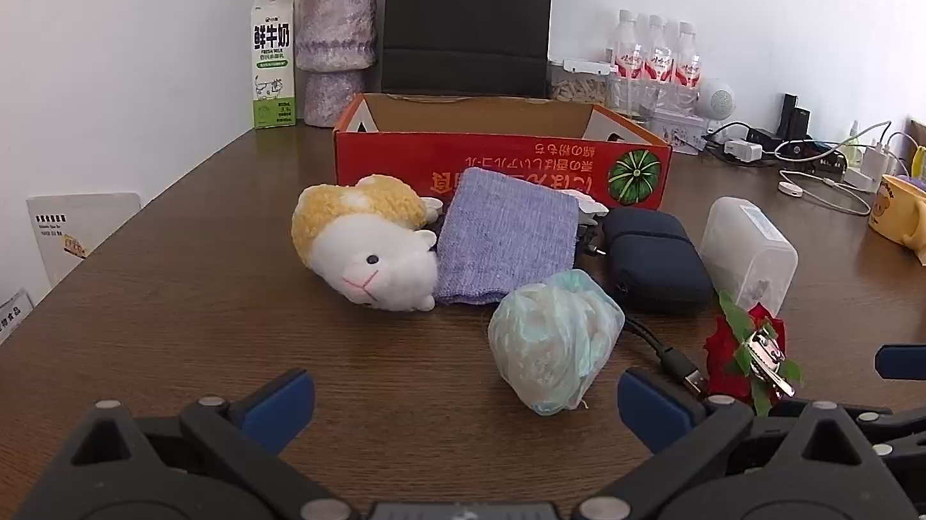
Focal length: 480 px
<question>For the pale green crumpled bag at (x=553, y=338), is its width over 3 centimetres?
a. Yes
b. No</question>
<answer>a</answer>
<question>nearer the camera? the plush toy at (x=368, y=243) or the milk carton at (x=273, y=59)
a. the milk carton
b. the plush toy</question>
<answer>b</answer>
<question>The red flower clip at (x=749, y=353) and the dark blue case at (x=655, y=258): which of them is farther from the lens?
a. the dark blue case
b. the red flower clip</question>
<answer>a</answer>
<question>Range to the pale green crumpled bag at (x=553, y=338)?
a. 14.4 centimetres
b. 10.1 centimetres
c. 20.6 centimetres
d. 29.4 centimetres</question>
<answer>c</answer>
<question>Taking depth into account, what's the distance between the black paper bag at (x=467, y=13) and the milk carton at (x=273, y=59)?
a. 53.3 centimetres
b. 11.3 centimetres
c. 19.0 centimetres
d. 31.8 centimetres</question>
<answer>d</answer>
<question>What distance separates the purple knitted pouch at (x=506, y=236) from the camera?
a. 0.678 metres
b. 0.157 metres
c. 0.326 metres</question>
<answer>c</answer>
